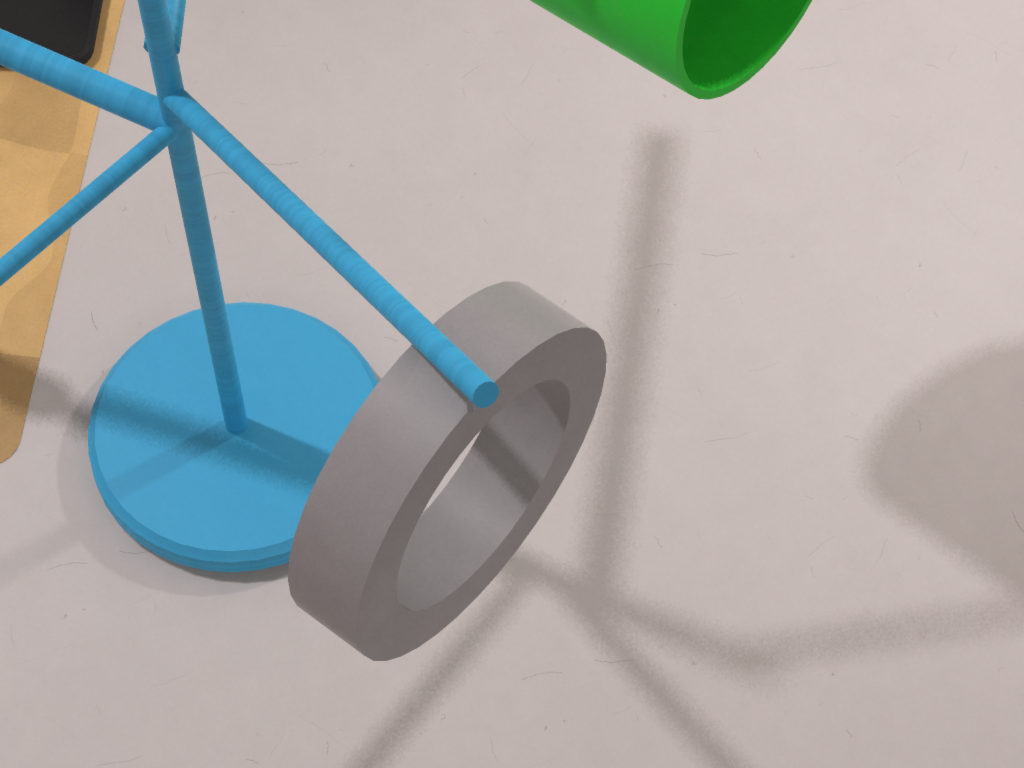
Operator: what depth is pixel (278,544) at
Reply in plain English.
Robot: That's 0.967 m.
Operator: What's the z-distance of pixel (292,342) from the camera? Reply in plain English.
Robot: Its depth is about 1.010 m.
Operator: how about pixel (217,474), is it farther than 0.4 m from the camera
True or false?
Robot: true
